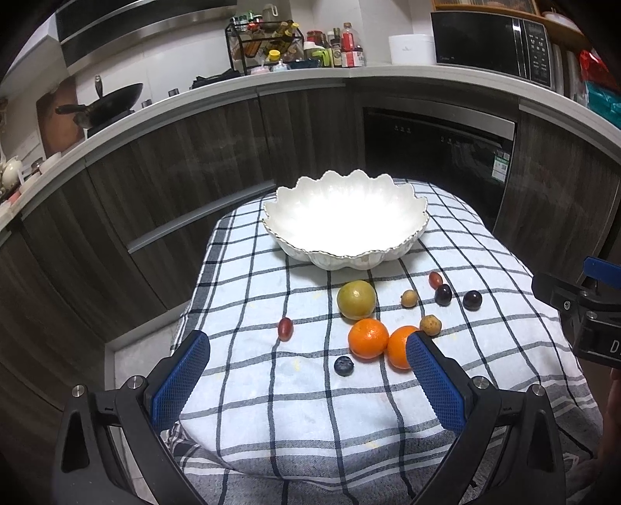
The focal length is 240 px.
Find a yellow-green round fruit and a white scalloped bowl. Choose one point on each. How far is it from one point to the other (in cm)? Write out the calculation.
Yellow-green round fruit: pixel (356, 300), depth: about 26.9 cm
White scalloped bowl: pixel (346, 222), depth: about 45.7 cm
Difference in the image plane: about 12.6 cm
Depth difference = 45.7 - 26.9 = 18.8 cm
Straight-line distance = sqrt(difference in the image plane^2 + depth difference^2) = sqrt(12.6^2 + 18.8^2) = 22.6 cm
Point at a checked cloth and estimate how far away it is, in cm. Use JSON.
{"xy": [311, 408], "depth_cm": 21.1}
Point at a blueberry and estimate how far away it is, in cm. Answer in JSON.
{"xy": [344, 365], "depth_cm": 23.5}
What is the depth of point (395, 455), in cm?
16.4
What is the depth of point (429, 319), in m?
0.250
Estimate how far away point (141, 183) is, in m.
0.579
